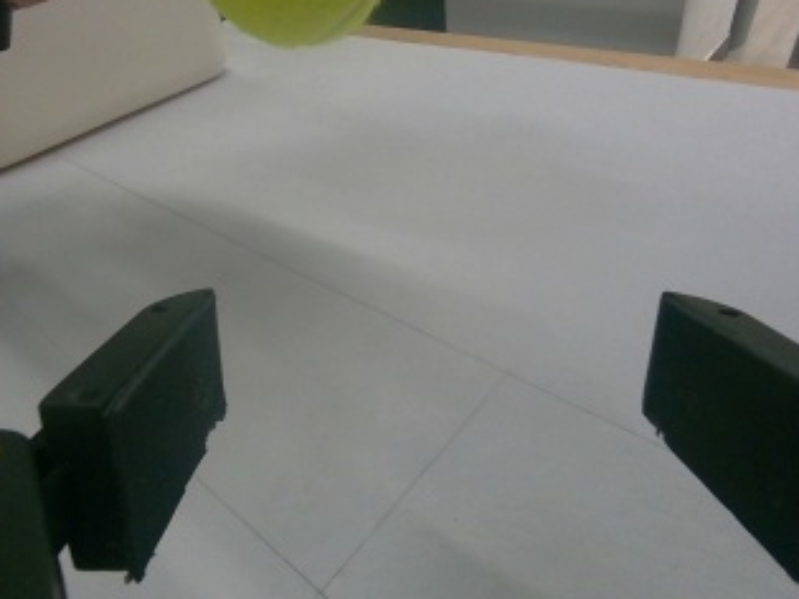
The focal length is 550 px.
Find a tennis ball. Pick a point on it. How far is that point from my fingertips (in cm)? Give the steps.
Where the fingertips would meet: pixel (425, 326), depth ~ 11.2 cm
Tennis ball: pixel (290, 19), depth ~ 17.0 cm
Forward = object depth - fingertip depth = 17.0 - 11.2 = 5.8 cm
Right of the fingertips ~ -3.7 cm
Down from the fingertips ~ -9.1 cm
Straight-line distance = sqrt(forward**2 + right**2 + down**2) = sqrt(5.8**2 + (-3.7)**2 + (-9.1)**2) = 11.4 cm
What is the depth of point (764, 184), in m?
0.265
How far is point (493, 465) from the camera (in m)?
0.166
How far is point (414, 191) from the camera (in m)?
0.295
